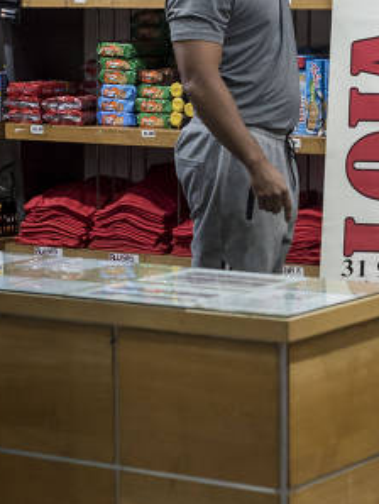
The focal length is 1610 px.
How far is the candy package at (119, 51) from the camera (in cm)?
543.0
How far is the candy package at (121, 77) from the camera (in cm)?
542.2
